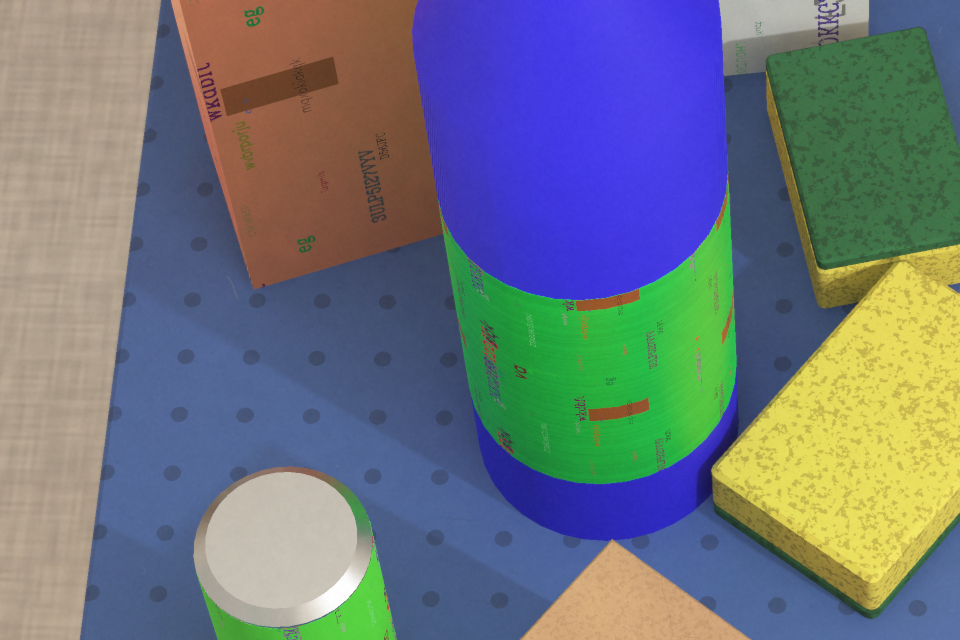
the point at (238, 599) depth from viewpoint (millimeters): 1085
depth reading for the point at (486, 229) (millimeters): 1086
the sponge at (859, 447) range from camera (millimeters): 1213
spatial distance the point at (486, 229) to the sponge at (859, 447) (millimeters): 188
